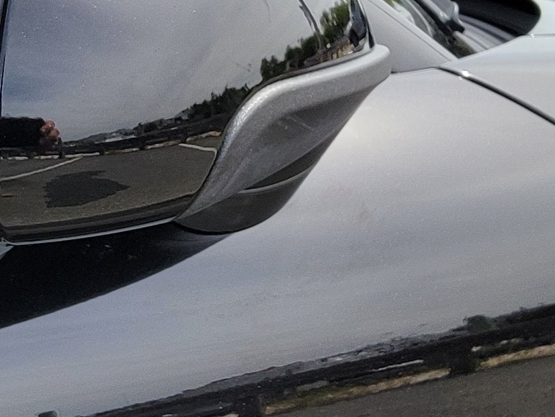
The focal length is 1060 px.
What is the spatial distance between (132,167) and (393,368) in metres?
0.33

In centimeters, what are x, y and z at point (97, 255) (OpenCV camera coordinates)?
(-15, 4, 89)

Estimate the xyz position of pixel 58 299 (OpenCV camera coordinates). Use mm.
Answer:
(-181, 75, 863)

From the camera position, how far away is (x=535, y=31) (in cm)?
168

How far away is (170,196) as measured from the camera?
0.82m

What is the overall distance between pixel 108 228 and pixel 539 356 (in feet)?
1.52

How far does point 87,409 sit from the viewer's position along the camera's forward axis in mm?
845

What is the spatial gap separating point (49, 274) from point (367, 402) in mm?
309

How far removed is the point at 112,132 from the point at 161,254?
0.56 ft

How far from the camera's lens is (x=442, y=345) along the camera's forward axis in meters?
1.00

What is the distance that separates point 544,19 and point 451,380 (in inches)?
38.8

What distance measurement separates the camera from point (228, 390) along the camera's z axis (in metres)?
0.90

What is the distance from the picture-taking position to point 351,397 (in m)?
0.96

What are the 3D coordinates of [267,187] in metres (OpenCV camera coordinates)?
(-0.01, -0.02, 0.96)

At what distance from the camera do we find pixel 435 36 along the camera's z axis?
4.58 ft

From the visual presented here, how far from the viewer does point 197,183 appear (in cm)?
83

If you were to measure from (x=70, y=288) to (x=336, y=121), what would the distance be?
0.97ft

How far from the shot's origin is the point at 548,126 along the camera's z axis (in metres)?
1.18
